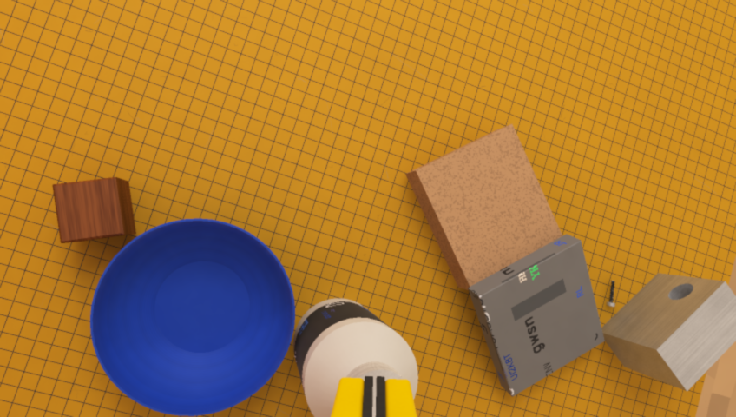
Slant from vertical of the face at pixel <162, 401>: 12 deg
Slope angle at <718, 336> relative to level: 0 deg
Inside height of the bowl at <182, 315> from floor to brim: 1.3 in
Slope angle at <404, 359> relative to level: 57 deg
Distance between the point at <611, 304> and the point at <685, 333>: 2.1 in
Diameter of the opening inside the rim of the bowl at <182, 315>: 4.1 in
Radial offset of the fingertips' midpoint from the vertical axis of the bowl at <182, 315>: 2.4 in
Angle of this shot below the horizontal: 78 deg
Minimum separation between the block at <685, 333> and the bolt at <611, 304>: 0.3 in
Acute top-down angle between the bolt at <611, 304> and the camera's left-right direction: 82 deg
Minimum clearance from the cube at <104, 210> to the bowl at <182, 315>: 0.2 in
